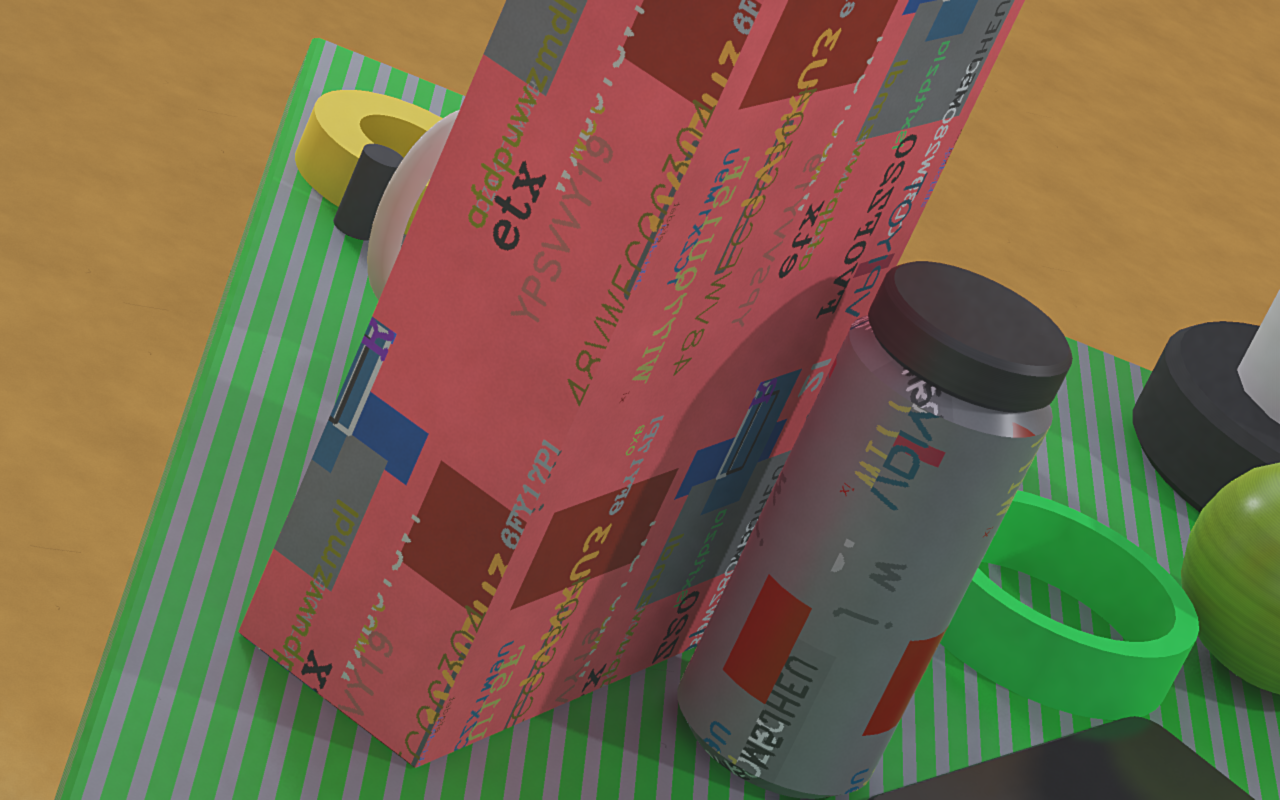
Prompt: Which has the lower depth value, the cap at (366, 190) or the jar at (874, 530)? Reply in plain English.
Response: Closer: the jar

Prompt: Which has the lower depth value, pixel (1091, 477) or pixel (486, 210)? Reply in plain English.
Response: Closer: pixel (486, 210)

Prompt: Which has the lower depth value, pixel (1200, 310) or pixel (1278, 6)? Reply in plain English.
Response: Closer: pixel (1200, 310)

Prompt: Which has the lower depth value, pixel (327, 383) or pixel (1258, 310)? Reply in plain English.
Response: Closer: pixel (327, 383)

Prompt: Determine the distance from the jar at (874, 530) to the cap at (366, 190). In m, please. Reply in plain English.
Response: Somewhere around 0.30 metres.

Prompt: Give me the depth of pixel (602, 612). In m, please. Reply in plain English.
Response: 1.15 metres.

Prompt: Estimate the true distance between pixel (1258, 310) and pixel (486, 210). In m, please. Reply in plain English.
Response: 2.53 metres or so.

